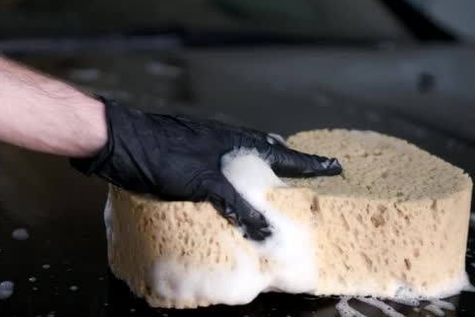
The maximum extent of the wet sponge is roughly 9.4 inches.
From the lens, the black latex glove is about 31.3 inches away.
The breadth of the wet sponge is about 4.1 inches.
The black latex glove seen at column 191, row 161 and the wet sponge seen at column 309, row 224 are 3.6 inches apart.
The estimated depth of the wet sponge from the camera is 32.4 inches.
